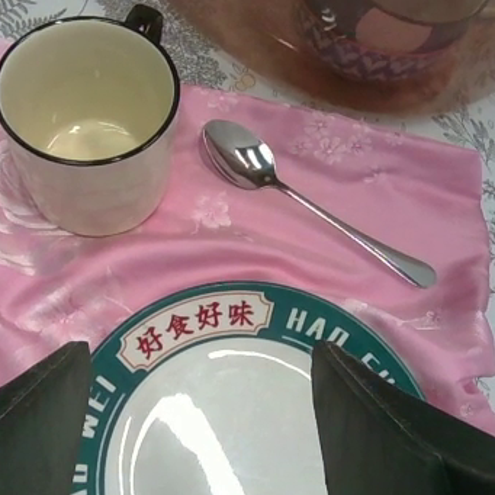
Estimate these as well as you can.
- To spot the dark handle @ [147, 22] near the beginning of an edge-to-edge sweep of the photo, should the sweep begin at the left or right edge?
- Left
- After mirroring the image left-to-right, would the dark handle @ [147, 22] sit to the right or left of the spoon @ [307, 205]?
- Right
